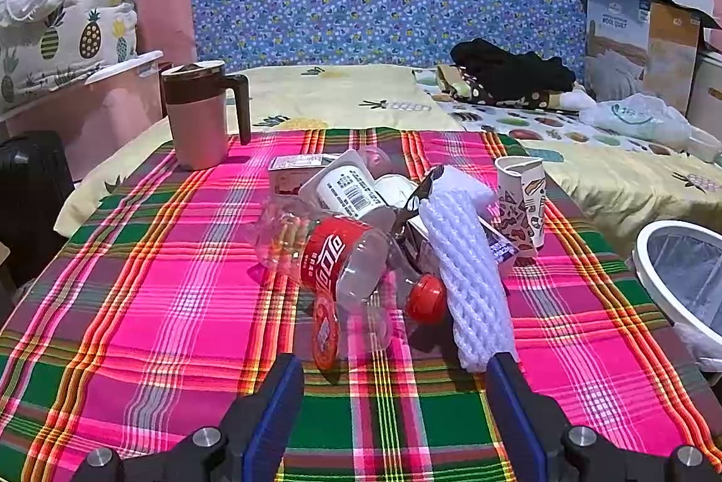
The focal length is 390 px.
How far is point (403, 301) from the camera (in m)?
0.282
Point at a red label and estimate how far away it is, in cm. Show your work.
Pixel: (333, 239)
Edge pixels: (309, 288), (347, 218)
Span in the image = sqrt((347 - 309)^2 + (288 - 218)^2) = 80 px
Physical span ≈ 5.2 cm
Depth = focal length * physical span / span in the image = 390 * 5.2 / 80 = 25.4 cm
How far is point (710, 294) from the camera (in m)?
0.401
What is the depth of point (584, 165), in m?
0.751
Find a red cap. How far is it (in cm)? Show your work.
Pixel: (428, 299)
Edge pixels: (418, 321), (439, 279)
Span in the image = sqrt((439 - 418)^2 + (321 - 279)^2) = 47 px
Physical span ≈ 2.9 cm
Depth = focal length * physical span / span in the image = 390 * 2.9 / 47 = 24.1 cm
